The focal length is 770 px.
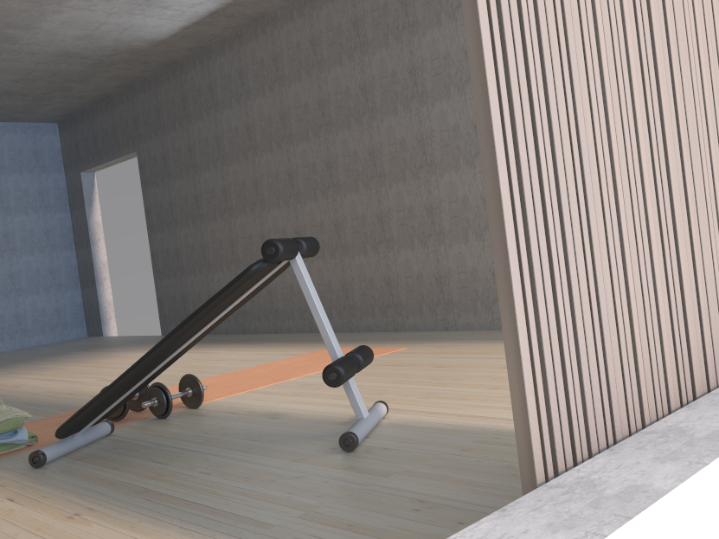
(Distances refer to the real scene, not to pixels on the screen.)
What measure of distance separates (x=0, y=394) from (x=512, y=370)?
4816mm

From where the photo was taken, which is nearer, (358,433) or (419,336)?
(358,433)

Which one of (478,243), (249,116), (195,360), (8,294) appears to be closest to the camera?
(478,243)

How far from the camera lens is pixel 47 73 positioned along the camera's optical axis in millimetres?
7422

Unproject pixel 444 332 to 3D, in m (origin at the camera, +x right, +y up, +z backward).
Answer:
(0.61, -0.45, -5.51)

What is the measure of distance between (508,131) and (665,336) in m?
0.64

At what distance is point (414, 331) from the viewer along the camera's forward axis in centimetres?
579

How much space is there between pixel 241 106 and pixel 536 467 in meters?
6.15

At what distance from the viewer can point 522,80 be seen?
52.1 inches

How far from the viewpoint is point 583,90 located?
1.47 metres

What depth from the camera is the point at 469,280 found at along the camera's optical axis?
17.6 ft

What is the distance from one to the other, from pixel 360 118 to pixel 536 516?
5076mm

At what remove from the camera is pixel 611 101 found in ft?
5.02

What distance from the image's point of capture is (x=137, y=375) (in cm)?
288

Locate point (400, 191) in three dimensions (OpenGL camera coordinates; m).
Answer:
(0.30, 0.58, -5.74)

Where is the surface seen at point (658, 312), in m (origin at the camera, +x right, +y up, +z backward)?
(0.63, -0.09, -1.62)

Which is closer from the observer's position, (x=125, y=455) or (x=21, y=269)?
(x=125, y=455)

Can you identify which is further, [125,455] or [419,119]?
[419,119]

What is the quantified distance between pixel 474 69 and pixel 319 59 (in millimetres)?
5104

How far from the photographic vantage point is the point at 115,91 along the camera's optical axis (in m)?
8.50

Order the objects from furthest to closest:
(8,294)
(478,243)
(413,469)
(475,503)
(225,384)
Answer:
(8,294), (478,243), (225,384), (413,469), (475,503)

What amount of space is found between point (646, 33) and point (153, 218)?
7.23 meters

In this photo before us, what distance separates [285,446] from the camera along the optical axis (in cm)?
276
